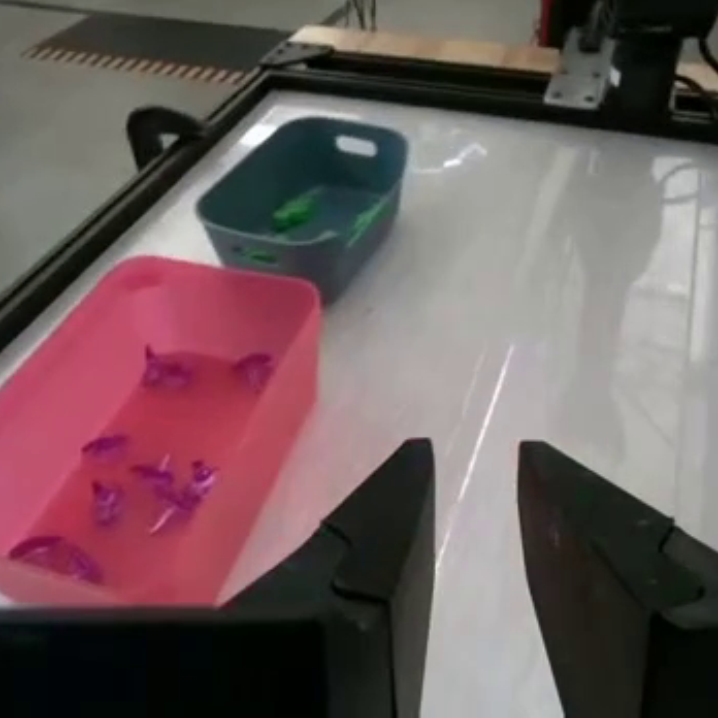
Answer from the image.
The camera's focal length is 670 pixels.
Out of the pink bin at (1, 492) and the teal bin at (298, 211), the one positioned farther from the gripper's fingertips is the teal bin.
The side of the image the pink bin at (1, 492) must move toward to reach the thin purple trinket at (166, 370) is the right.
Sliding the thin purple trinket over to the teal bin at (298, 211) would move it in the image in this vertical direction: up.
